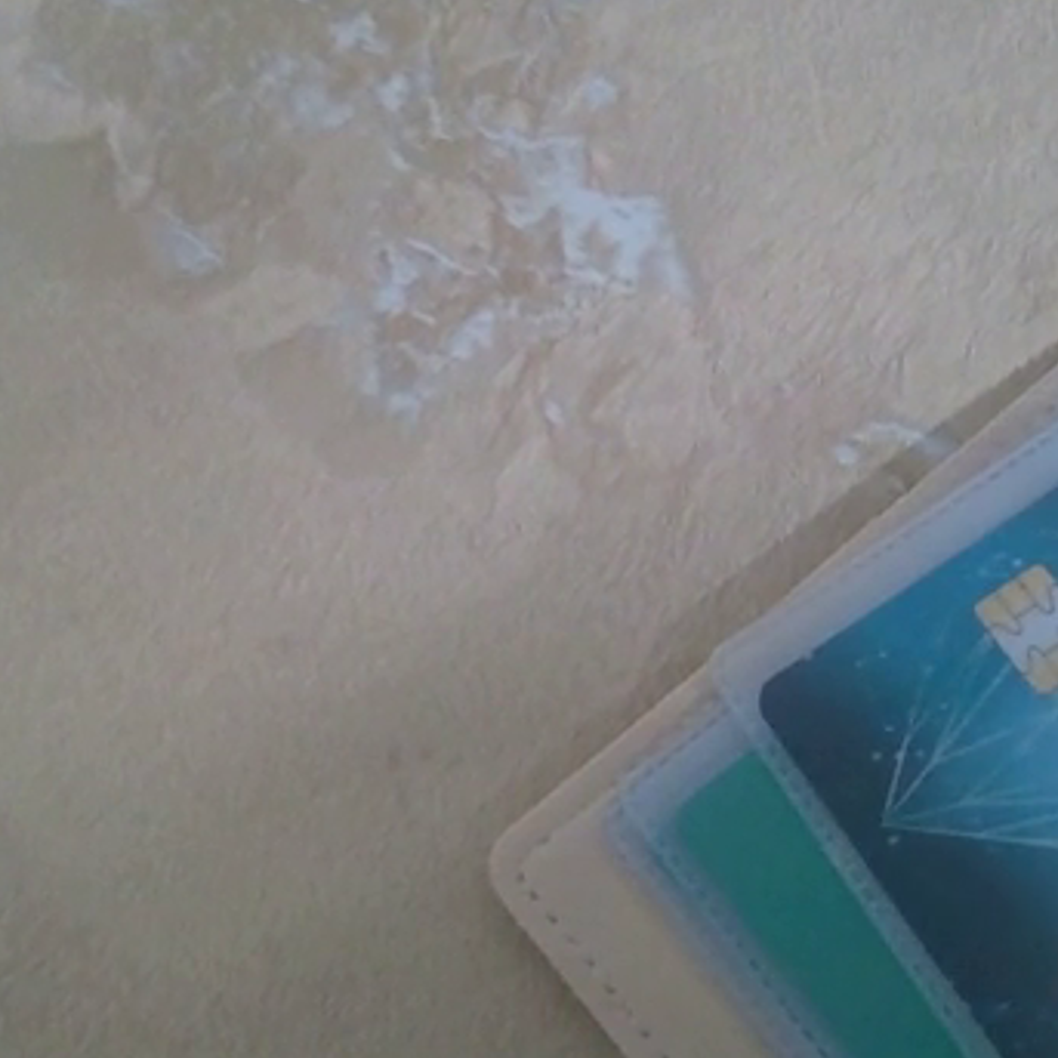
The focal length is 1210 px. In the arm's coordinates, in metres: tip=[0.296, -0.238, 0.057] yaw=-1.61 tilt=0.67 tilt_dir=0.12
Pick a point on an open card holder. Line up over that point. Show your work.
Open card holder: at (596, 877)
Spot straight below the gripper: (506, 858)
Gap right in the picture ≈ 0.010 m
Gap up in the picture ≈ -0.002 m
Picture right, in the arm's axes = (cos(yaw), sin(yaw)) = (cos(-1.61), sin(-1.61)) = (-0.039, -0.999)
Picture up, in the arm's axes = (-sin(yaw), cos(yaw)) = (0.999, -0.039)
Move = gap right * picture right + gap up * picture up = 0.010 * (-0.039, -0.999) + (-0.002) * (0.999, -0.039) = (-0.002, -0.010) m
Target = tip + move = (0.296, -0.238) + (-0.002, -0.010) = (0.294, -0.248) m
Distance to move = sqrt((-0.002)^2 + (-0.010)^2) = 0.010 m
Lined up to begin with (within 0.02 m)? 0.010 < 0.02, so yes
